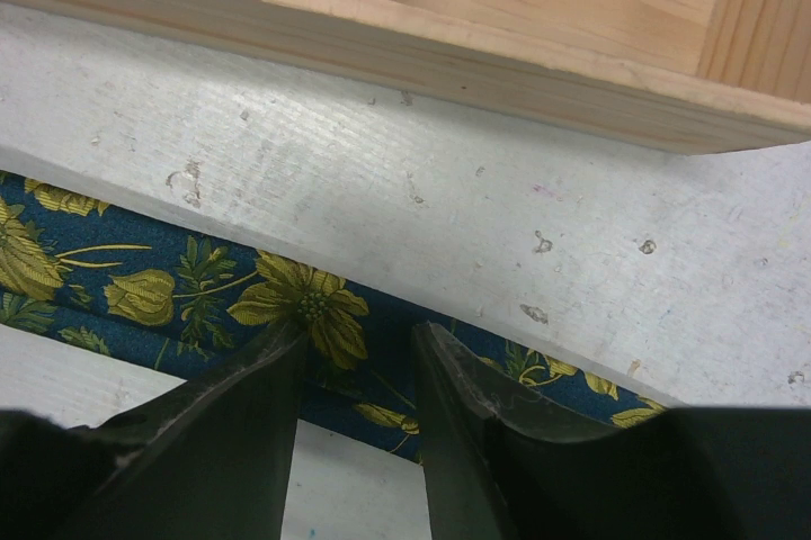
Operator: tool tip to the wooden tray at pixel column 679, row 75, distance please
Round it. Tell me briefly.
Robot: 4 in from the fingertips.
